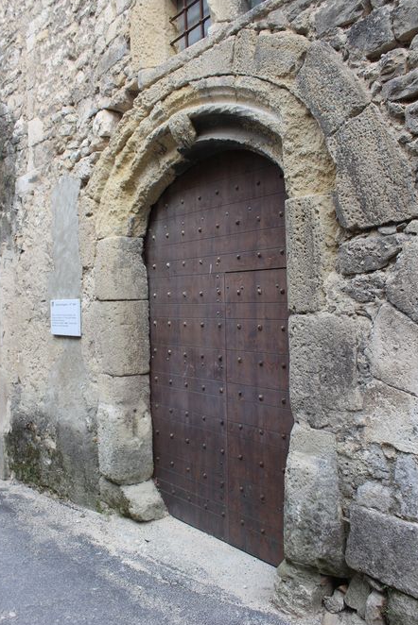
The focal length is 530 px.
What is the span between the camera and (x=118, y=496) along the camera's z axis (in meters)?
3.47

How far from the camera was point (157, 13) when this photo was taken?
3125mm

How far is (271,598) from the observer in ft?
7.99

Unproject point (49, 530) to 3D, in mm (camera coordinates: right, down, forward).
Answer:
(-1048, 1434, 3470)

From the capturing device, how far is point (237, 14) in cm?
265

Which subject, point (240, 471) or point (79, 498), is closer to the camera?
point (240, 471)

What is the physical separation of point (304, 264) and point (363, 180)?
16.7 inches

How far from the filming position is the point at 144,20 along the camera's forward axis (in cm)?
310

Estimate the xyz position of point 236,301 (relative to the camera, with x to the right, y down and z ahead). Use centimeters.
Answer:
(15, -6, 291)

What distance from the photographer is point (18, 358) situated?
452cm

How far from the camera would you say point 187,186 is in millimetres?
3246

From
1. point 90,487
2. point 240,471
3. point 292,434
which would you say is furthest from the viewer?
point 90,487

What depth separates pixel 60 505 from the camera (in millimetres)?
3894

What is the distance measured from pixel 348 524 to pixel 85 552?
1702 millimetres

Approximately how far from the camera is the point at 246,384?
2.88 m

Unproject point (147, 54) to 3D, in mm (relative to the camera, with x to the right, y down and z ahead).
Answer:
(-364, -1519, 3113)

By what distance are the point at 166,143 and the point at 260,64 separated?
2.90 ft

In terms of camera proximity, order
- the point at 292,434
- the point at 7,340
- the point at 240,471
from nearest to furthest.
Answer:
the point at 292,434
the point at 240,471
the point at 7,340

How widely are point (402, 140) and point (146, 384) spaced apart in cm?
227

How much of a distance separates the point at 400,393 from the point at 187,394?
1.60 m

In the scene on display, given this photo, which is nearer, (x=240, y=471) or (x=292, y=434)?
(x=292, y=434)

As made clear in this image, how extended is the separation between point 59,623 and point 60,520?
4.16ft

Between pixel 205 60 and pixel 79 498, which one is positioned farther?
pixel 79 498
